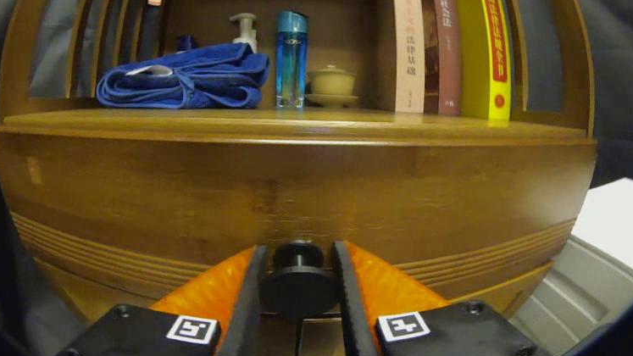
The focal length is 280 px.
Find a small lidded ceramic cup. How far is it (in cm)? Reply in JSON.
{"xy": [332, 84], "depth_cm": 43.5}
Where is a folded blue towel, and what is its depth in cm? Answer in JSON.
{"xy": [187, 77], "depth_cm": 25.4}
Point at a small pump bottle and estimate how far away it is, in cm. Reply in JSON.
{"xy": [245, 30], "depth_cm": 46.8}
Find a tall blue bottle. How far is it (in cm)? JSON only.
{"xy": [291, 58], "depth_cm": 45.3}
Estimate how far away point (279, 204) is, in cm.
15.5
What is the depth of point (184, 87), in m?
0.252
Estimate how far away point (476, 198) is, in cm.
15.9
